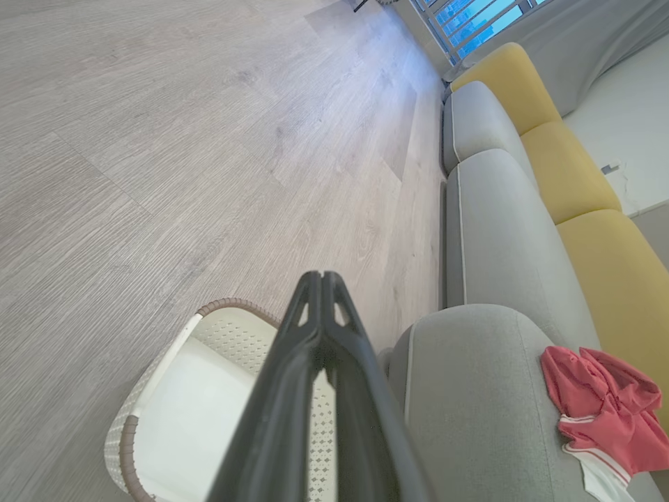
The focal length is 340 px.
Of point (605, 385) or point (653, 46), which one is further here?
point (653, 46)

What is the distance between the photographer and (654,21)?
263.0 centimetres

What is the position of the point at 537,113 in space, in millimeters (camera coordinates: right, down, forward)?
(1559, -1055, 2569)

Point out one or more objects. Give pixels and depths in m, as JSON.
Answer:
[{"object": "clothing", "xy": [608, 411], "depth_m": 0.496}]

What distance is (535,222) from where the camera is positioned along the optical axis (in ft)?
4.052

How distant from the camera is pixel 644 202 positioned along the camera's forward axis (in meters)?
1.902

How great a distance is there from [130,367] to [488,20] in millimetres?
3984

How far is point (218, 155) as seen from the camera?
2.325 feet

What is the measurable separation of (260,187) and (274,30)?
2.302 ft

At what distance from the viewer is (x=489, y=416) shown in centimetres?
53.4

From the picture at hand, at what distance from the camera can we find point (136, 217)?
1.732ft

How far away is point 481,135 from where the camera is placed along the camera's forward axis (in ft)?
5.860

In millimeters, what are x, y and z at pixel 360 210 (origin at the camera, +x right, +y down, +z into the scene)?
(79, -126, 1058)

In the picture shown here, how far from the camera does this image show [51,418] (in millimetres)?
365

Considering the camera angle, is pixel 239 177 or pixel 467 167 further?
pixel 467 167

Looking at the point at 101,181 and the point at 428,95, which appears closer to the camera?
the point at 101,181

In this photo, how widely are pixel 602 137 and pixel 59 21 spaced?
318.0 centimetres

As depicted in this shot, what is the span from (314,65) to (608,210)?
5.360ft
